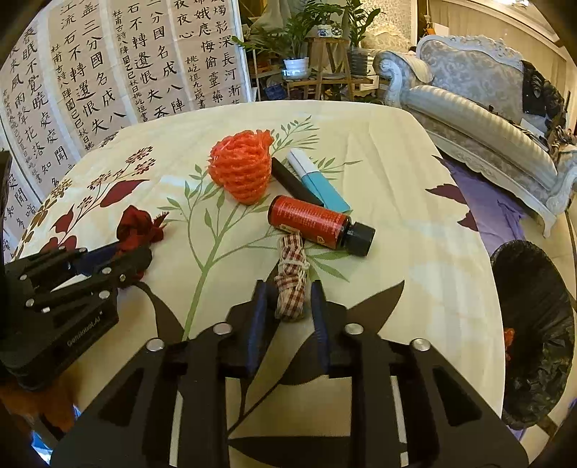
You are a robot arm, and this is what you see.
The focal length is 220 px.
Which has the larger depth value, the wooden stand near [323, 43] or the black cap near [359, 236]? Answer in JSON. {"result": "wooden stand"}
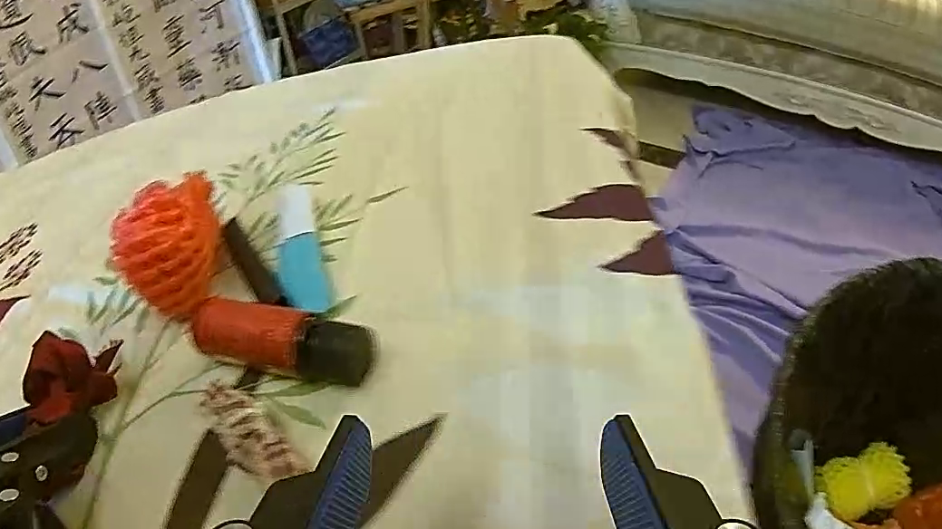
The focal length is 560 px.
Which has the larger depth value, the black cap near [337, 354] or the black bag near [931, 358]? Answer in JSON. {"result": "black bag"}
